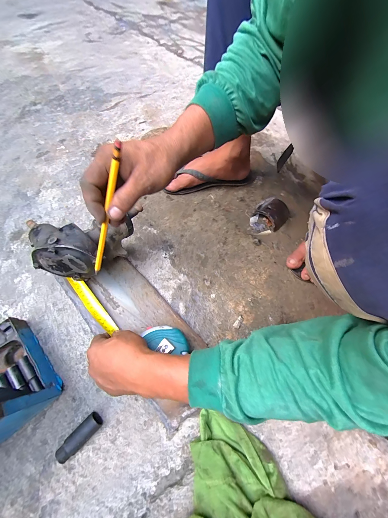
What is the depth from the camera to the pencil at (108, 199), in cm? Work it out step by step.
Opposite edges: (118, 141), (96, 273)
Real size across the line of sight ≈ 16.6 cm
Size in pixels = √((118 − 96)² + (273 − 141)²) = 134 px
Focal length ≈ 210 px
Depth = focal length × real size / size in pixels = 210 × 16.6 / 134 = 26.0 cm
